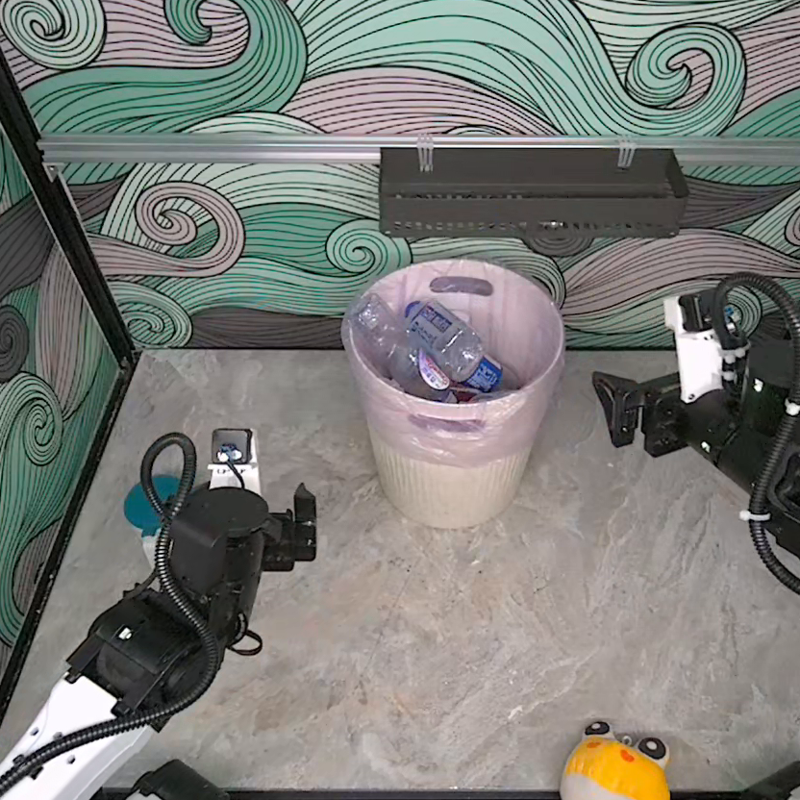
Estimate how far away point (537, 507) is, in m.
1.03
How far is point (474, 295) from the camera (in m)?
0.96
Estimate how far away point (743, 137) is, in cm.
97.3
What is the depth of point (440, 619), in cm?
92.3
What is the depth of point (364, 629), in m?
0.91
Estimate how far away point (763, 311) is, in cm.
121.7
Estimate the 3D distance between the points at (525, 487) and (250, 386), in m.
0.50
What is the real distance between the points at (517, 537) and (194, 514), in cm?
57.9
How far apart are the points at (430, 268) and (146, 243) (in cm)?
49.0
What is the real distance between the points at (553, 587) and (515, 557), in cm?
6.6
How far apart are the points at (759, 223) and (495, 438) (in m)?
0.62
